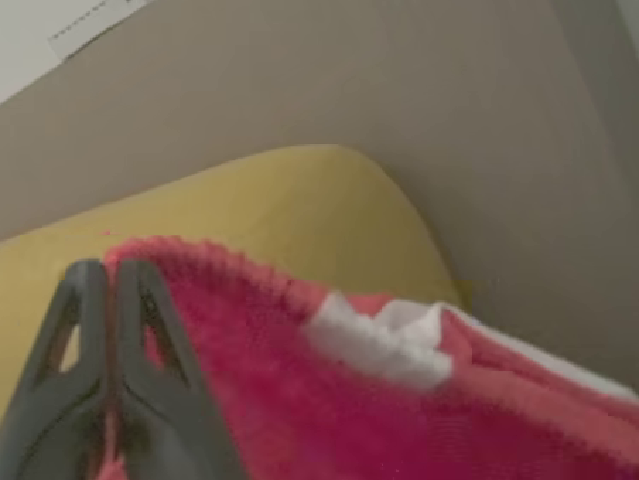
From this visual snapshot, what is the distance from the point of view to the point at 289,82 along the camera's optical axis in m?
0.842

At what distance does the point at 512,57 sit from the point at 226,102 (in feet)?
1.100

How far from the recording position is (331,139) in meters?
0.857

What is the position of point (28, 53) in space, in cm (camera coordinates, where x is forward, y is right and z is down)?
(133.6, -58.9, -39.3)

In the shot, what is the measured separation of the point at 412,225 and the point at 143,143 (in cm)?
41.4

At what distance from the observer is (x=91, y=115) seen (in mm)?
1011

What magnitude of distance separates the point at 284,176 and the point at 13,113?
0.620 meters

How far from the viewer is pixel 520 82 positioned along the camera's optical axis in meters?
0.738

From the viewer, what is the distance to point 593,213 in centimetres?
77.3

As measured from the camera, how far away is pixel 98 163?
105.0cm

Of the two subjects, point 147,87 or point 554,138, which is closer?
point 554,138

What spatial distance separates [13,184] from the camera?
3.842 ft

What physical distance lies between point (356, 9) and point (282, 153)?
0.170 metres

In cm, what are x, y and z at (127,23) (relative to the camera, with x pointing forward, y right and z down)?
(90.0, -25.1, -29.4)

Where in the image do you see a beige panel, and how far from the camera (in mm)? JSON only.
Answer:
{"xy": [407, 72], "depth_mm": 777}

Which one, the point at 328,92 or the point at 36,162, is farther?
the point at 36,162

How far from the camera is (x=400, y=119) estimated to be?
0.807 m

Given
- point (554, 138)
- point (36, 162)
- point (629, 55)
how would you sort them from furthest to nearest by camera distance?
point (36, 162) → point (629, 55) → point (554, 138)
